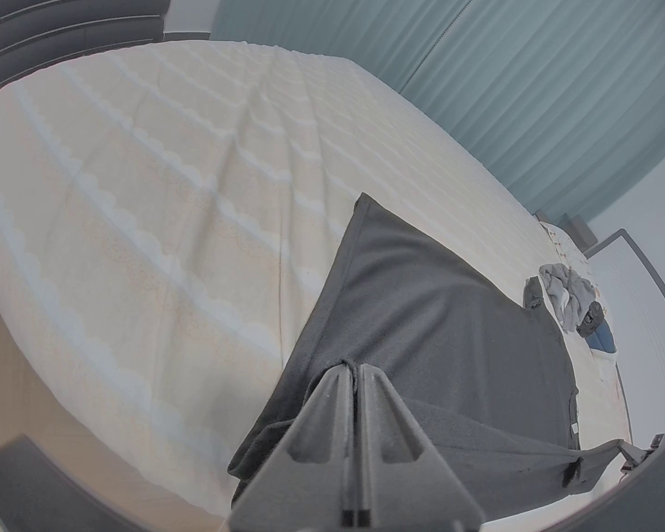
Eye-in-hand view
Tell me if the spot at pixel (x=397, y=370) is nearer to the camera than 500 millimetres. Yes
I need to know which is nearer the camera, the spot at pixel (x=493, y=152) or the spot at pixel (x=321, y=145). The spot at pixel (x=321, y=145) is closest.
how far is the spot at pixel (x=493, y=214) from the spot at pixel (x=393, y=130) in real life approx 399 millimetres
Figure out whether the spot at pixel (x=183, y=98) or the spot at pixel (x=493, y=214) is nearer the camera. The spot at pixel (x=183, y=98), by the look of it.
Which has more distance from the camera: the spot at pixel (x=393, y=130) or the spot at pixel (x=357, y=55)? I'd go with the spot at pixel (x=357, y=55).
